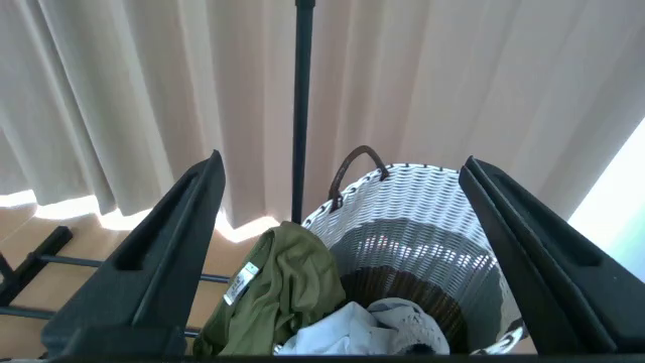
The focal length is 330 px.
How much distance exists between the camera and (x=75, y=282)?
0.823m

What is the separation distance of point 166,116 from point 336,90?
0.423 m

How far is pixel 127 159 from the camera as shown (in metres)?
0.898

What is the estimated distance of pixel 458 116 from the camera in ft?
2.801

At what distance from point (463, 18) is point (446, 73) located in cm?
12.1

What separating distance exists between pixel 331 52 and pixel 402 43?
0.528 ft

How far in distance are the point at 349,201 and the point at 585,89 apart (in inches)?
23.41

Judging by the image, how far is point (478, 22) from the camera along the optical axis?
0.711m

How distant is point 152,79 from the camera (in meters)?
0.746

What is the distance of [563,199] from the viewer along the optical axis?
0.831 m

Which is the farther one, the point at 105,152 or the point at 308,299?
the point at 105,152

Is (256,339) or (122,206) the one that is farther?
(122,206)

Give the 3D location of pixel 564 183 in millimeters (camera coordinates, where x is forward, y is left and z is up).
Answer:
(811, -604, -4)

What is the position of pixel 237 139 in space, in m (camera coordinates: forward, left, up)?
(0.868, 0.224, 0.111)

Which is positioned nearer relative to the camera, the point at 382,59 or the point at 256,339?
the point at 256,339

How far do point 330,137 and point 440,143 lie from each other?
0.303 meters

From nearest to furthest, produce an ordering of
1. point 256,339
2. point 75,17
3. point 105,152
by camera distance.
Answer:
point 256,339, point 75,17, point 105,152

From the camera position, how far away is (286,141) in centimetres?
88.4

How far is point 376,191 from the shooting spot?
60.5 cm

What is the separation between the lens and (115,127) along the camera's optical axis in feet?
2.724

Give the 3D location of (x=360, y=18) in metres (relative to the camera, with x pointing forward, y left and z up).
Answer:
(0.690, -0.081, 0.344)

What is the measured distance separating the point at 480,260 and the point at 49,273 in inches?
40.89

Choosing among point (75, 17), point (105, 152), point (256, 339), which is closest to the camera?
point (256, 339)
